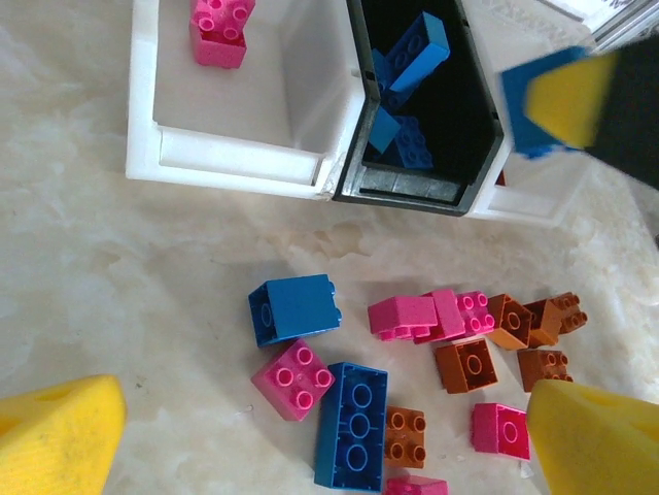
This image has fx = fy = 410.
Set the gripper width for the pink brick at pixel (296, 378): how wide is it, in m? approximately 0.035 m
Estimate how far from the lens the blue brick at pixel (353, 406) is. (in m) approximately 0.227 m
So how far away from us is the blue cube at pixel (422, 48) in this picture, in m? approximately 0.289 m
